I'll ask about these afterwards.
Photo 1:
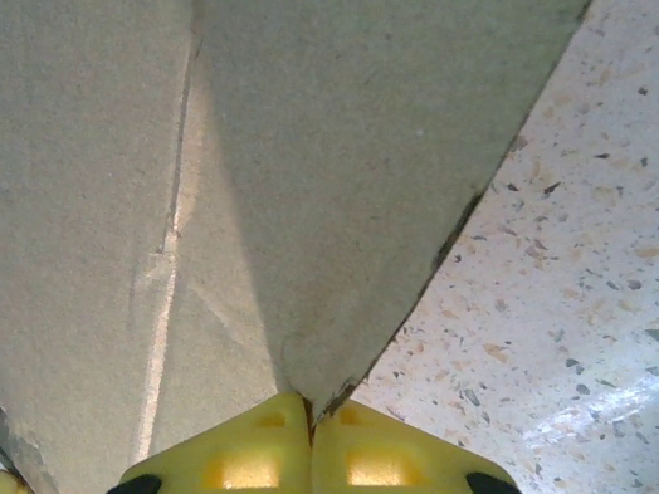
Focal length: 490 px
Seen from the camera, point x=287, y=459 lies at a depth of 68 mm.
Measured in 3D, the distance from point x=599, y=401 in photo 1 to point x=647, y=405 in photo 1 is 9 mm.
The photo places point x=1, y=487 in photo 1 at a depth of 216 mm.
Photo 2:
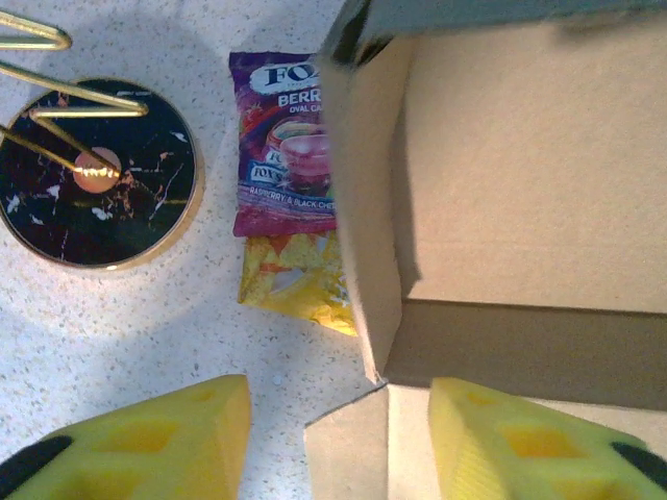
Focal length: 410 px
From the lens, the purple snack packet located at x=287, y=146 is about 304 mm away.
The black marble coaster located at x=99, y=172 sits 309 mm from the camera.
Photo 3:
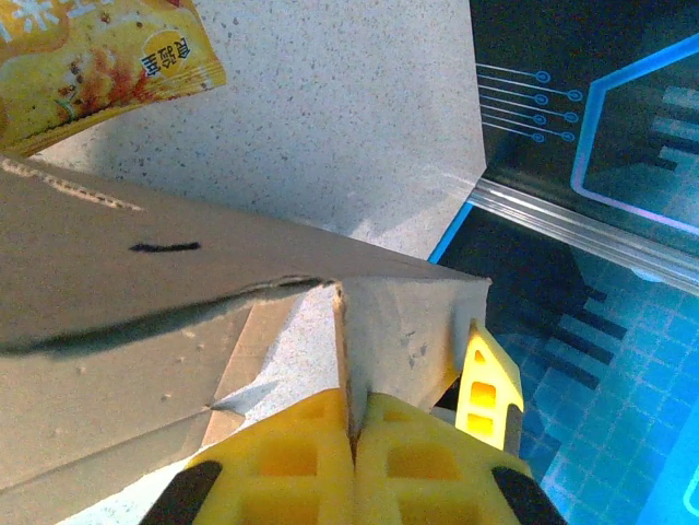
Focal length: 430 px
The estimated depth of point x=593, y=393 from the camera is 612 mm.
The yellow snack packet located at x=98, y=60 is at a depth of 192 mm.
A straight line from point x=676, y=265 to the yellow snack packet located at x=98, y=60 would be 736 mm long.
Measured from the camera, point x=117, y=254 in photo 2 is 304 mm away.
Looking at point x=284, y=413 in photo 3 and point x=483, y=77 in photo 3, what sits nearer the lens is point x=284, y=413 in photo 3.
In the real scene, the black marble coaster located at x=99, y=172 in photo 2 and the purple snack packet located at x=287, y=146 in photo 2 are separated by 146 mm, point to point.
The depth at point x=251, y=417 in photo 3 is 470 mm.
